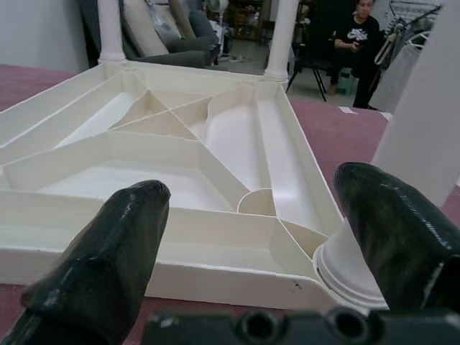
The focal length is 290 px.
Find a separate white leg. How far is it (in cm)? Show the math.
Position in the image: (112, 53)
Endpoints: (100, 31), (121, 31)
Span in pixels = 121 - 100 = 21 px
True span: about 3.5 cm
Distance = focal length * true span / span in pixels = 290 * 3.5 / 21 = 48.3 cm
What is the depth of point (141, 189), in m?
0.08
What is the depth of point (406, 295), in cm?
6.6
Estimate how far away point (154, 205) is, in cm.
8.6
